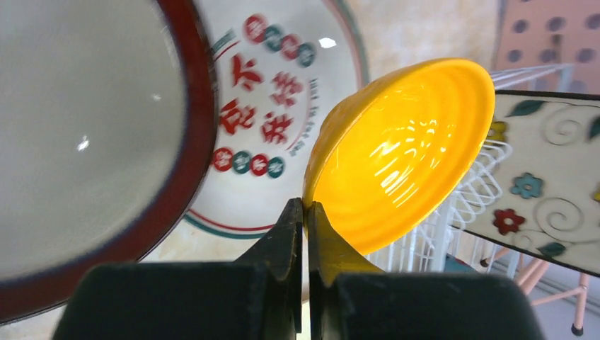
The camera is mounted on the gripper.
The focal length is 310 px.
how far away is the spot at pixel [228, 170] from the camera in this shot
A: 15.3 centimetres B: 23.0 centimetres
B: 23.0 centimetres
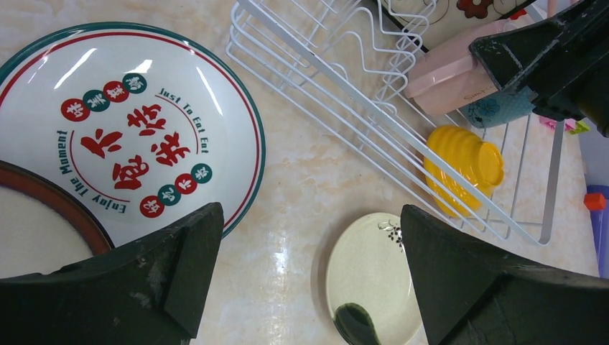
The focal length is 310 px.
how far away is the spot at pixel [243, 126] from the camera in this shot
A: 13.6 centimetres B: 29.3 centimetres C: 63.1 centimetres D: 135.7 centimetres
B: 29.3 centimetres
